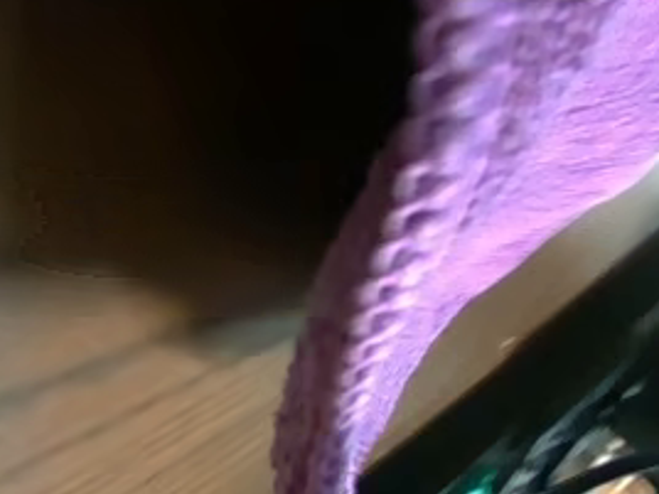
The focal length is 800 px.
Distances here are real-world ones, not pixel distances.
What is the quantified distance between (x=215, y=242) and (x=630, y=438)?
0.306 metres

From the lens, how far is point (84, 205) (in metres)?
0.086

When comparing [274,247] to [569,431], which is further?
[569,431]

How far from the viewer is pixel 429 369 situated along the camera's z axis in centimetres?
23.8

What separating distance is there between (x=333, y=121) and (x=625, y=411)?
0.296 m

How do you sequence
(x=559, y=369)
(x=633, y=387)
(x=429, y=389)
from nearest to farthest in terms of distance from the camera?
1. (x=429, y=389)
2. (x=559, y=369)
3. (x=633, y=387)

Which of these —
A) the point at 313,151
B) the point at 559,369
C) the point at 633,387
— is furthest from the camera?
the point at 633,387

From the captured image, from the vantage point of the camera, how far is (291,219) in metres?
0.119

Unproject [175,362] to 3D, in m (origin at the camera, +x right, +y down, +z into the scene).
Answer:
(-0.024, 0.018, 0.123)

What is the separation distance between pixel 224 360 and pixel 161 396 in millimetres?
13

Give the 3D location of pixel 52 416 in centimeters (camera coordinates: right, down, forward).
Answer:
(-3.8, 2.3, 10.7)

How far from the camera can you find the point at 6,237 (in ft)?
0.264

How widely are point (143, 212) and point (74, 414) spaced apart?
0.035 m

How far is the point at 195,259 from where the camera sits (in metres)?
0.108

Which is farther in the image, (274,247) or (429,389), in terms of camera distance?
(429,389)

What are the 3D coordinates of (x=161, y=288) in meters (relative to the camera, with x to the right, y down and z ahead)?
(-0.023, 0.006, 0.107)

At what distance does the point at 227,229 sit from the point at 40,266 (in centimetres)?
2.9

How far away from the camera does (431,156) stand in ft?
0.284

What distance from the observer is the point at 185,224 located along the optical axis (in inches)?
4.00

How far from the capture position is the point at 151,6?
0.075 metres

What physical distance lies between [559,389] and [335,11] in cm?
24.4

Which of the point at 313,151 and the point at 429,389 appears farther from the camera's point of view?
the point at 429,389

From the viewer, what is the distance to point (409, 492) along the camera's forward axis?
10.32 inches
